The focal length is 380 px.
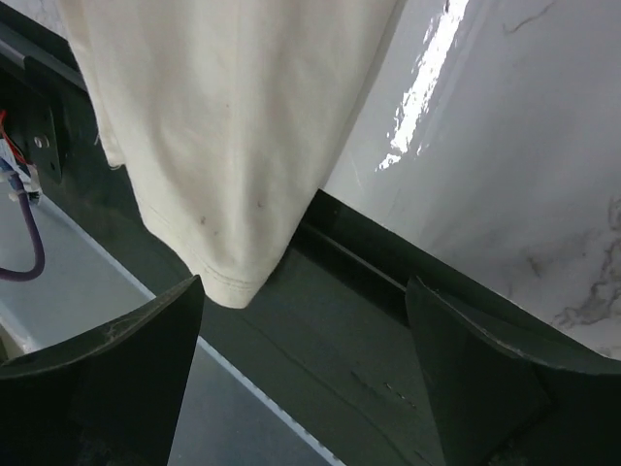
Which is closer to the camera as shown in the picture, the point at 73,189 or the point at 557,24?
the point at 557,24

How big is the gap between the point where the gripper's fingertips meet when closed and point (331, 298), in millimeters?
34

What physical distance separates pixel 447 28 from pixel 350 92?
3.7 centimetres

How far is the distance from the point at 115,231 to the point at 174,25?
172 millimetres

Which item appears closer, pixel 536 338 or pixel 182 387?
pixel 536 338

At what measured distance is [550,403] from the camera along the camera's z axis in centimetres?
6.1

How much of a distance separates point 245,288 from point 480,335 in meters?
0.12

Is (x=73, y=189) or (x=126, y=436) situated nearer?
(x=126, y=436)

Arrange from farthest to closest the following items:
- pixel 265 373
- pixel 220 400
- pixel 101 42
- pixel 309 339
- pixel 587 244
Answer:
1. pixel 220 400
2. pixel 265 373
3. pixel 309 339
4. pixel 101 42
5. pixel 587 244

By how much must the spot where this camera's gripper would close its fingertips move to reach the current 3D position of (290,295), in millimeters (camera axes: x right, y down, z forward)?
(-7, 11, 46)

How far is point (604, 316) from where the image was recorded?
0.382ft

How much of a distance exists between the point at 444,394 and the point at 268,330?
0.12 m

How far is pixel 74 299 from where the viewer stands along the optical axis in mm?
398

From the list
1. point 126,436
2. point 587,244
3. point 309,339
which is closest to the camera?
point 126,436

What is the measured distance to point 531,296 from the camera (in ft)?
0.42

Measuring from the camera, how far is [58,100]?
260 millimetres

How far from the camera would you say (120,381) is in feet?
0.28

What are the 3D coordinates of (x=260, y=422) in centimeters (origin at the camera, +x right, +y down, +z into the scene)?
(-3.4, 13.3, 26.5)

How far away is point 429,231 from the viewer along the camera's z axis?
140mm

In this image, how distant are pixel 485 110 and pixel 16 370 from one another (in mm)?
131

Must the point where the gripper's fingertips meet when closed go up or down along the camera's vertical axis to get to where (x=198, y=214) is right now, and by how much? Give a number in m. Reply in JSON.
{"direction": "up", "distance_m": 0.030}

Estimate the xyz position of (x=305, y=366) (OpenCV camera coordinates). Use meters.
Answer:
(-0.002, 0.073, 0.208)

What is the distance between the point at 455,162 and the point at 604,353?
7.8 cm

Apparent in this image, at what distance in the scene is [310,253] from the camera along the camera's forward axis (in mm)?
179

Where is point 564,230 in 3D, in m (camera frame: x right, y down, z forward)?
(0.078, -0.001, 0.114)

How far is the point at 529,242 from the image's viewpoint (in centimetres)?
12.1

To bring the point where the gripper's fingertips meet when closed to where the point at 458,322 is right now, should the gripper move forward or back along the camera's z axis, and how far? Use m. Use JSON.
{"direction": "back", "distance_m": 0.051}
